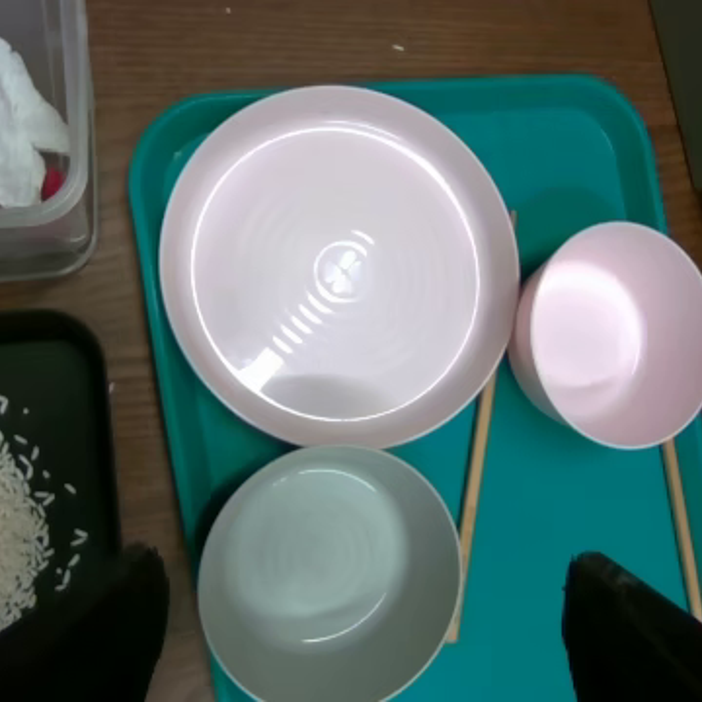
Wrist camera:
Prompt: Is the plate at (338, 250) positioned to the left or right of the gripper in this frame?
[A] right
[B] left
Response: B

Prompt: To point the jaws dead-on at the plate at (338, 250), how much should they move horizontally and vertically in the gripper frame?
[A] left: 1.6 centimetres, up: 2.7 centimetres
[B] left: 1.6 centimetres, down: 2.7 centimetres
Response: B

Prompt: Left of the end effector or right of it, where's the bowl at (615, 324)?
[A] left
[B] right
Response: B

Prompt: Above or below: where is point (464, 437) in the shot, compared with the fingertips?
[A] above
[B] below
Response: A

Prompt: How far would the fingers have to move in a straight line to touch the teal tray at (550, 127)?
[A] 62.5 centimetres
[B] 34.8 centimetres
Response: B

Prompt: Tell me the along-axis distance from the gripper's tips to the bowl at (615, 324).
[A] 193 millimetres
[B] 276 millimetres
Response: B

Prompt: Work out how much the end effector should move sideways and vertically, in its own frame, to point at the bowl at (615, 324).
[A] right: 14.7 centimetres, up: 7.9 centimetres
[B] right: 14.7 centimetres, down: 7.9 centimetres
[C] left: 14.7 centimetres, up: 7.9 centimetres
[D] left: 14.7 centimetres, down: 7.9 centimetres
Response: B

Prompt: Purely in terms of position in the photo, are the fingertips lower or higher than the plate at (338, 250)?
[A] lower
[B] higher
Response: A

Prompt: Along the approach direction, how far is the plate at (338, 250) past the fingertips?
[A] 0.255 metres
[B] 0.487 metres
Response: A

